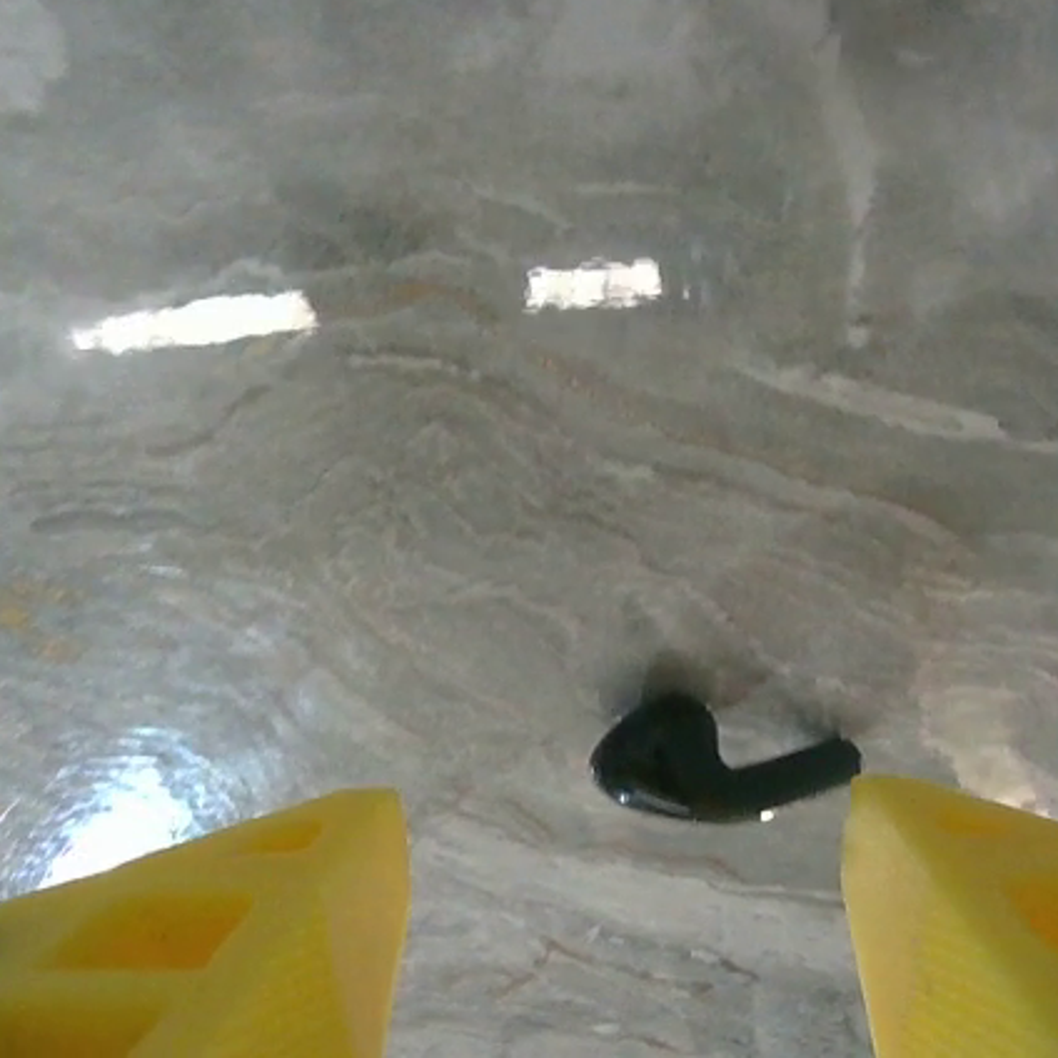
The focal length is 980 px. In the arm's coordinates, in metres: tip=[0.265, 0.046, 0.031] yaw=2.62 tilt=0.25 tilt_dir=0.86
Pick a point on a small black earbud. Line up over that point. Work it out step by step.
Small black earbud: at (712, 764)
Going straight down, the gripper lands at: (632, 641)
Error right in the picture ≈ 0.010 m
Error up in the picture ≈ -0.015 m
Picture right, in the arm's axes = (cos(yaw), sin(yaw)) = (cos(2.62), sin(2.62)) = (-0.867, 0.498)
Picture up, in the arm's axes = (-sin(yaw), cos(yaw)) = (-0.498, -0.867)
Move = error right × picture right + error up × picture up = 0.010 × (-0.867, 0.498) + (-0.015) × (-0.498, -0.867) = (-0.001, 0.018) m
New position = tip + move = (0.265, 0.046) + (-0.001, 0.018) = (0.264, 0.064) m
Length of the move = √((-0.001)² + 0.018²) = 0.018 m
Lined up before moving (within 0.02 m)? 0.018 < 0.02, so yes
